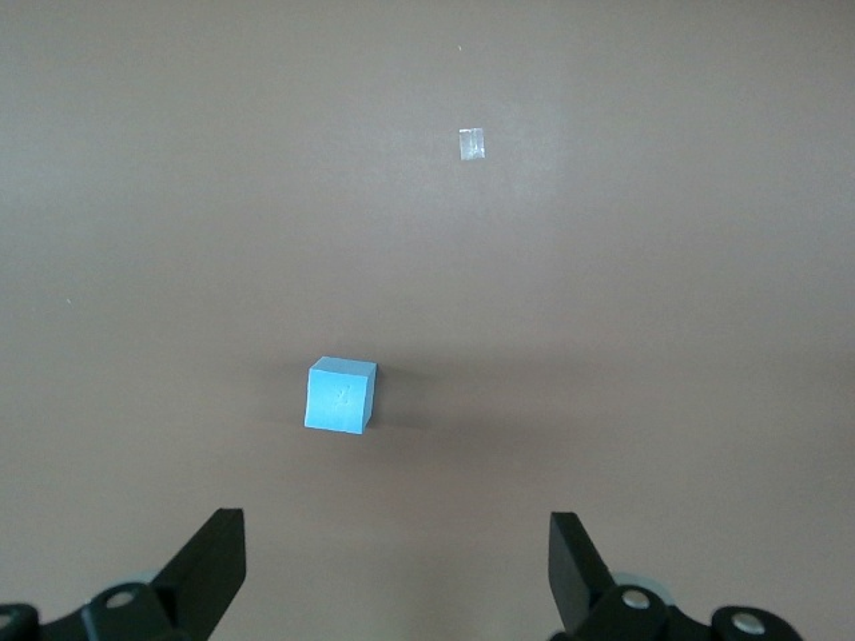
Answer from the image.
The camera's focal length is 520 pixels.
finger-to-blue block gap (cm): 35.5
